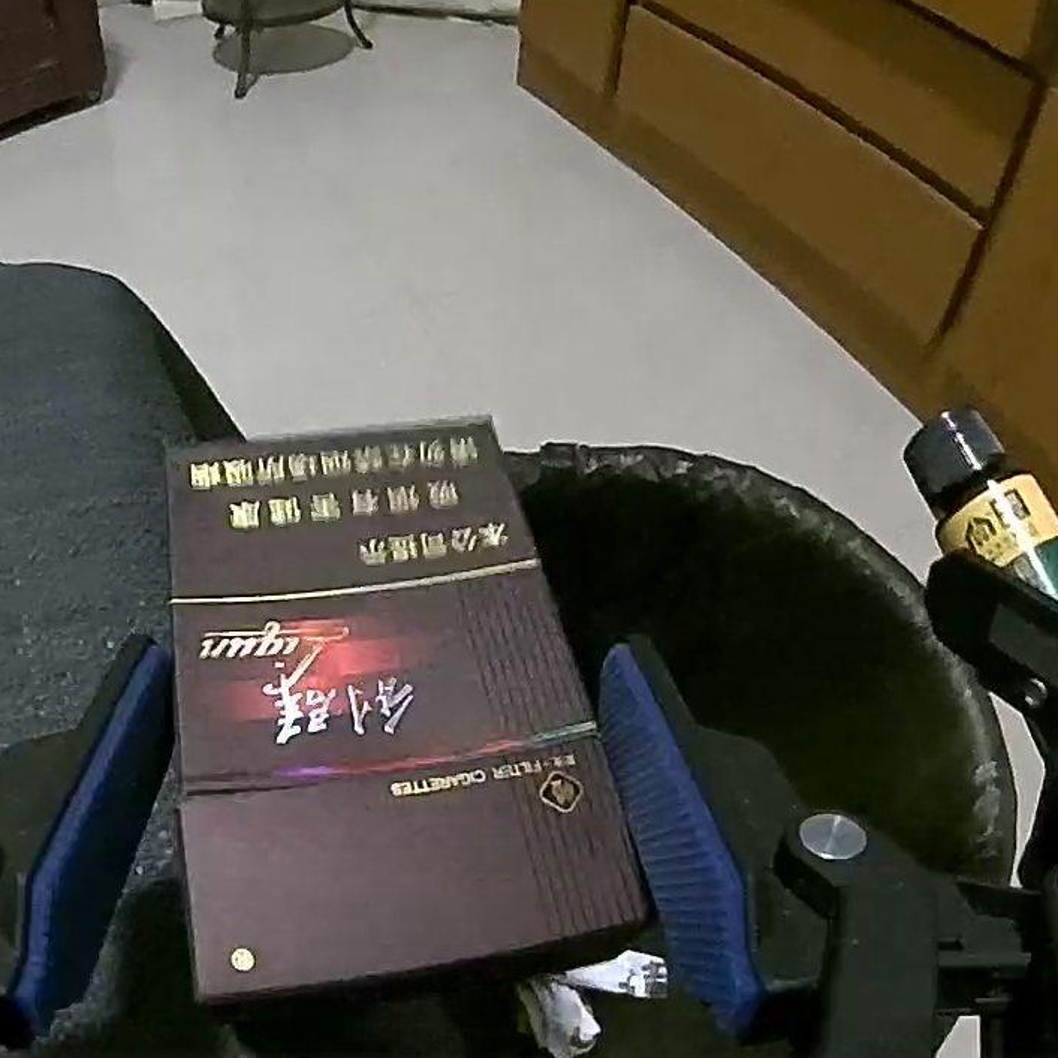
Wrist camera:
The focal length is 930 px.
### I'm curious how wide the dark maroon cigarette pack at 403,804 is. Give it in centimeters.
about 5.2cm

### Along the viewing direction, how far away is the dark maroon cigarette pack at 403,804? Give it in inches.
about 4.1in

